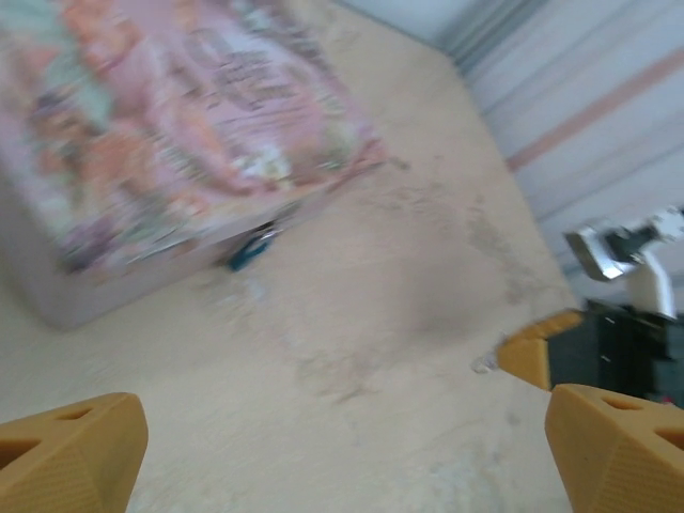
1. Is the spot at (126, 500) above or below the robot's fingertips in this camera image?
Below.
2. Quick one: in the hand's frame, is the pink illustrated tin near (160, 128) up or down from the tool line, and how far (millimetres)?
Up: 37 millimetres.
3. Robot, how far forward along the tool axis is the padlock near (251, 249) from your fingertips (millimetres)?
172 millimetres.
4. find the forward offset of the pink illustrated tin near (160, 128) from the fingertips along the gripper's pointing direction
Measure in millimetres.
143 millimetres.
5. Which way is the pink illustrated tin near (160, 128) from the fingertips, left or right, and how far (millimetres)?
Left: 90 millimetres.
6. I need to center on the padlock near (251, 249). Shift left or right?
Left.
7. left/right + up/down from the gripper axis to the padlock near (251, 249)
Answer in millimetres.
Left: 57 millimetres, down: 43 millimetres.
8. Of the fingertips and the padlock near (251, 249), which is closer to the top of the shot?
The padlock near (251, 249).
